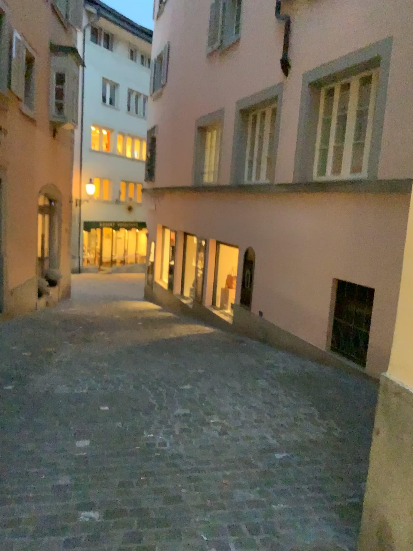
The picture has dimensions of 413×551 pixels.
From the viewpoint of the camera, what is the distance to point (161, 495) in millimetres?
2551

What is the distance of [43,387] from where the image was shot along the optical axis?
176 inches

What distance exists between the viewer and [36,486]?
8.56 ft

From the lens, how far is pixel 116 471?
2.81 metres

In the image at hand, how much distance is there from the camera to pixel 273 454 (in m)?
3.08

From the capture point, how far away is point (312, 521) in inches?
91.7

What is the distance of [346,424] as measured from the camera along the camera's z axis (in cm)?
368

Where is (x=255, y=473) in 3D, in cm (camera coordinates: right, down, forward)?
(31, 125, 281)

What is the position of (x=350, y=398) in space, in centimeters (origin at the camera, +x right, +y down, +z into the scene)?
(137, 121, 434)

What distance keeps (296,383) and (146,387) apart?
1.55 metres

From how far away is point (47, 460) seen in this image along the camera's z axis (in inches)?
115

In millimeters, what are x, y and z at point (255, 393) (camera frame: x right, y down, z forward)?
(481, 1190, 4395)

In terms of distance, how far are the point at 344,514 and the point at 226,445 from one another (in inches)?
39.6

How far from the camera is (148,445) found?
3.19 metres
